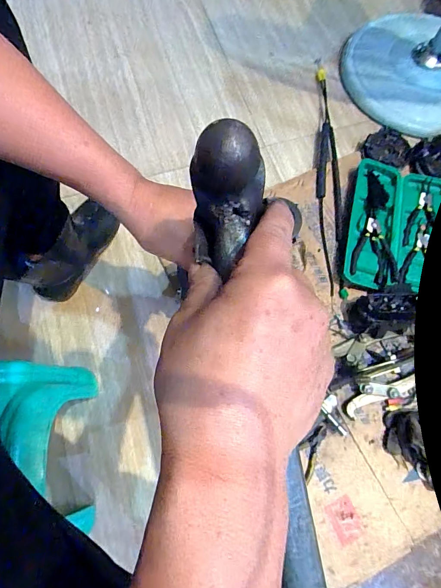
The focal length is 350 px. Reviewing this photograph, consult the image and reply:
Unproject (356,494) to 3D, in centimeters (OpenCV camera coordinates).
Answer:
(23.1, 33.9, 58.8)

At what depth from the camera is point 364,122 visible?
87.8 cm

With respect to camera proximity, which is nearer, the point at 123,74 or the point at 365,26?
the point at 123,74

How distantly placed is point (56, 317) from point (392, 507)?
0.699m

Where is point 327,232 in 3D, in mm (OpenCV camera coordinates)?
(233, -133, 755)

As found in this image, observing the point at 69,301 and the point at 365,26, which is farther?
the point at 365,26

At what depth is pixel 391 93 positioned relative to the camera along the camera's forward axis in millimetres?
874

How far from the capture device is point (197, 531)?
0.383ft

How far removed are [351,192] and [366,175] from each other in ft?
0.173

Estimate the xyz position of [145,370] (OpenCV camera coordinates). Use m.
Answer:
(-0.142, 0.144, 0.656)

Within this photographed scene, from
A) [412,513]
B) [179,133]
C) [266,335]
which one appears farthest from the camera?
[179,133]

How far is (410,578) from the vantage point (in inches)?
22.09

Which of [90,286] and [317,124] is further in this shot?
[317,124]

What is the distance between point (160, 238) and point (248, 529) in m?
0.262

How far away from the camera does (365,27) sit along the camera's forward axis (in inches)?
38.95

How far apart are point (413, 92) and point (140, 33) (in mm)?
738

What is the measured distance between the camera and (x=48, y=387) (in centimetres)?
49.5

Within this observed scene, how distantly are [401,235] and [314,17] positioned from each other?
0.727 m

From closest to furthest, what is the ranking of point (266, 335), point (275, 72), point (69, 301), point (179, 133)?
point (266, 335), point (69, 301), point (179, 133), point (275, 72)

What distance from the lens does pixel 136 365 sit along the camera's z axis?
0.657m

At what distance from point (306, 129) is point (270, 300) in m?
0.871

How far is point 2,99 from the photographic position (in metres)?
0.253

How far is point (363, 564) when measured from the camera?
55.1 cm
